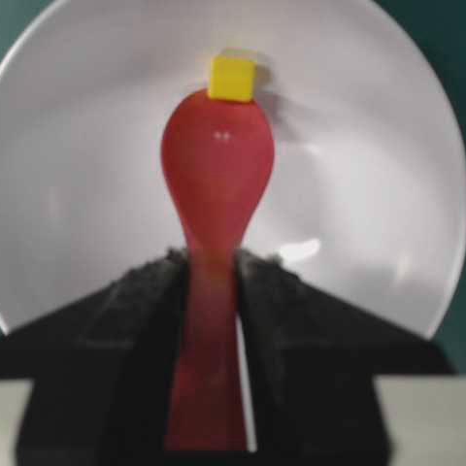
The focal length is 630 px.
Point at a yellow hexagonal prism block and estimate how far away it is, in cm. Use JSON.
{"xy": [232, 76], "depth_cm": 19.4}
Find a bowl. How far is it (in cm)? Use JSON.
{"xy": [61, 194], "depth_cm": 23.1}
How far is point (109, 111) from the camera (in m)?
0.230
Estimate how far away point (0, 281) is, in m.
0.211
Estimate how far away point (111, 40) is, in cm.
21.0
